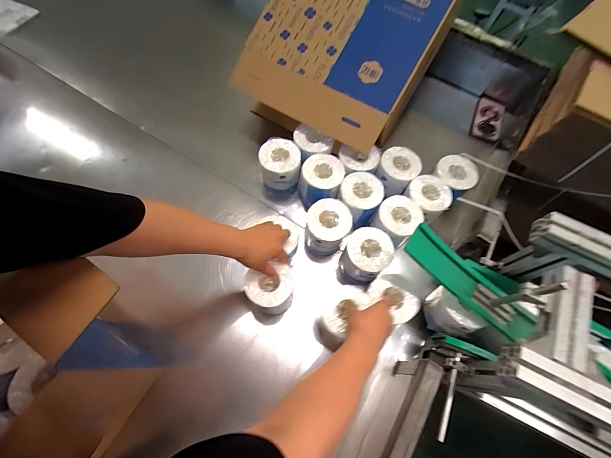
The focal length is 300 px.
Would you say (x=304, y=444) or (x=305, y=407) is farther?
(x=305, y=407)

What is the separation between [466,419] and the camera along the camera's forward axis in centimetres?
114.1

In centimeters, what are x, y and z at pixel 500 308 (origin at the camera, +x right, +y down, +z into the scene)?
(34.7, 14.2, 53.1)

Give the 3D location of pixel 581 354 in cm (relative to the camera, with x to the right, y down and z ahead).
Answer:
(36.2, 16.5, 39.0)

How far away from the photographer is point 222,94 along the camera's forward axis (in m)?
1.11

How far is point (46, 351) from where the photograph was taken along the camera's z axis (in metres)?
0.33

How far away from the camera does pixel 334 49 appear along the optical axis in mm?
708

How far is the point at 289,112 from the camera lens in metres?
0.73

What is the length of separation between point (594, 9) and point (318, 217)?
0.66 m

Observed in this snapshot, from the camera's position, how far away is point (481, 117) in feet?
3.10

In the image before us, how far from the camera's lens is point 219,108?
111.5 cm

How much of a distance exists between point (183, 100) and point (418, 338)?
1.19 metres

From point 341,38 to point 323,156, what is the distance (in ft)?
0.92

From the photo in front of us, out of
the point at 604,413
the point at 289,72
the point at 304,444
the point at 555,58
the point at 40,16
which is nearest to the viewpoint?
the point at 304,444

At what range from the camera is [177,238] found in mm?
428

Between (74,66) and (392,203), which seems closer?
(392,203)

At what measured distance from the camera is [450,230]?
2.736ft

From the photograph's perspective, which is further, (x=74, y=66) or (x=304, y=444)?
(x=74, y=66)

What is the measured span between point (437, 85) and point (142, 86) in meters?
1.16

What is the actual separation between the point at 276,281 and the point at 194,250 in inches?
7.98

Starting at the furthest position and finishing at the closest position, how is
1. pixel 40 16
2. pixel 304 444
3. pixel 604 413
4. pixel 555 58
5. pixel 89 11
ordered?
pixel 89 11 → pixel 40 16 → pixel 555 58 → pixel 604 413 → pixel 304 444

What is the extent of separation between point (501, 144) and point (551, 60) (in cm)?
25.8

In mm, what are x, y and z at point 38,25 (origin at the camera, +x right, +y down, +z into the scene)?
(-993, -757, 1108)
